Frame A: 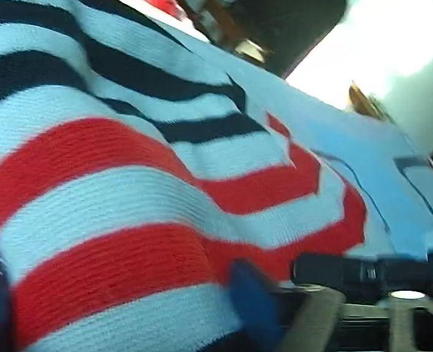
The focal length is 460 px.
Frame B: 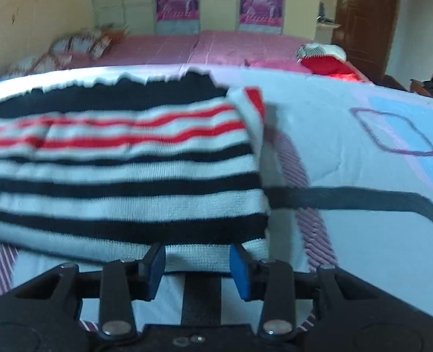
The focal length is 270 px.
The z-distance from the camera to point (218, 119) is 0.27 m.
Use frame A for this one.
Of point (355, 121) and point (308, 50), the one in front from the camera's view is point (355, 121).
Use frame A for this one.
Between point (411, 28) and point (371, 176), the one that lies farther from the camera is point (411, 28).
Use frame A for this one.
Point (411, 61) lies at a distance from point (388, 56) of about 0.14 m.
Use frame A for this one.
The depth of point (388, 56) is 2.44 m.
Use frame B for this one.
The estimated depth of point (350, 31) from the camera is 2.56 m.
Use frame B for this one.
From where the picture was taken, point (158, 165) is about 0.22 m away.
